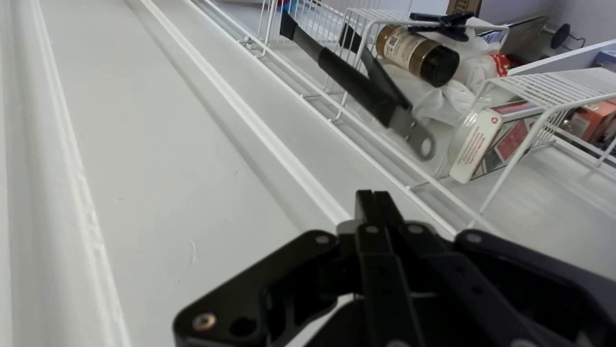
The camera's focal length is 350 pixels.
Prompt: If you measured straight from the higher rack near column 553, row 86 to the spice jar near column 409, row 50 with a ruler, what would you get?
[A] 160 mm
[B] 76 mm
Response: [A] 160 mm

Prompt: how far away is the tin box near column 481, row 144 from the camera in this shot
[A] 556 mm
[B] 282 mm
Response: [B] 282 mm

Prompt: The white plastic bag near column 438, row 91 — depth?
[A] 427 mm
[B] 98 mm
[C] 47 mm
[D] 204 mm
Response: [A] 427 mm

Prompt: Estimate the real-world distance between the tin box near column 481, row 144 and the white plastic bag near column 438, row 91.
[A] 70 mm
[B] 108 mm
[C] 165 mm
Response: [C] 165 mm

